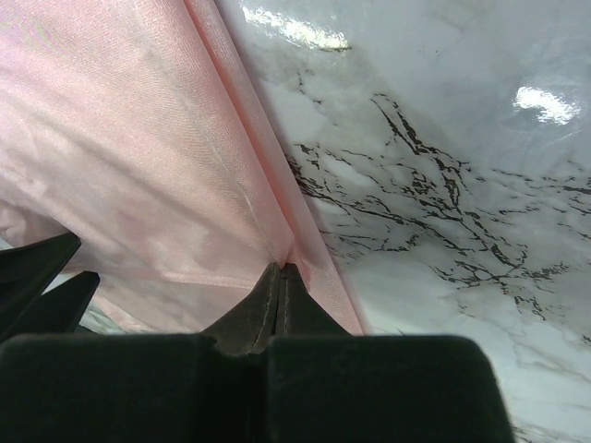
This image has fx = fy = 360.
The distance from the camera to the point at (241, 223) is 15 centimeters.
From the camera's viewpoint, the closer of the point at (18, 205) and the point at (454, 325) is the point at (454, 325).
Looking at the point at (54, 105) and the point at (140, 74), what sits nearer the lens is the point at (140, 74).
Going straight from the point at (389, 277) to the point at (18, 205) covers 25 centimeters.
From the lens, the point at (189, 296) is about 23 centimeters away.
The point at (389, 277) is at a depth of 14 centimeters.
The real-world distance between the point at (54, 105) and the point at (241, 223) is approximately 9 centimeters.
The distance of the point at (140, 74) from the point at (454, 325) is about 15 centimeters.
